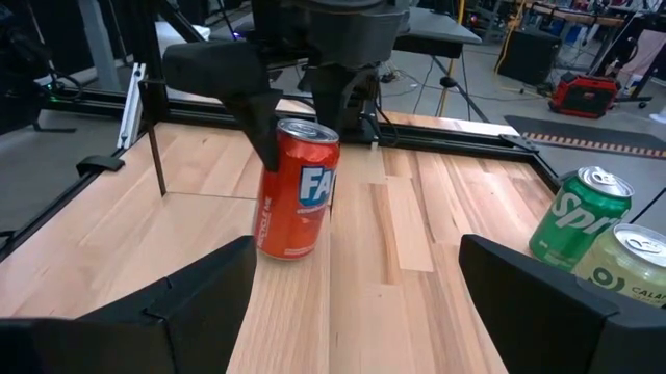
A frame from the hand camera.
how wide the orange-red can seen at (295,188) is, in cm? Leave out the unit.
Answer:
6.0
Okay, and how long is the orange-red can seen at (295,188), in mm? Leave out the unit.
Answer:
130
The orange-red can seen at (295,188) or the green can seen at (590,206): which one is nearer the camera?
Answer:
orange-red can
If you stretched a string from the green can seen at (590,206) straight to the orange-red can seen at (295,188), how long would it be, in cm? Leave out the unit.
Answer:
32.0
